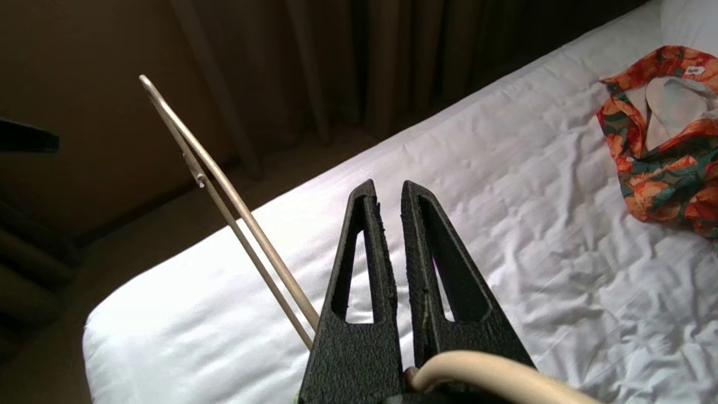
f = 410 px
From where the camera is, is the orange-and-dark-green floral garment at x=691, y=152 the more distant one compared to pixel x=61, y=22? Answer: no
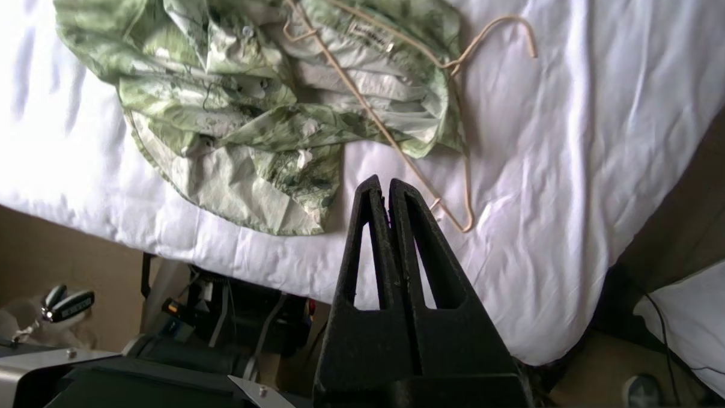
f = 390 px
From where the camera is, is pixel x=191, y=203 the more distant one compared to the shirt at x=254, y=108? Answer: yes
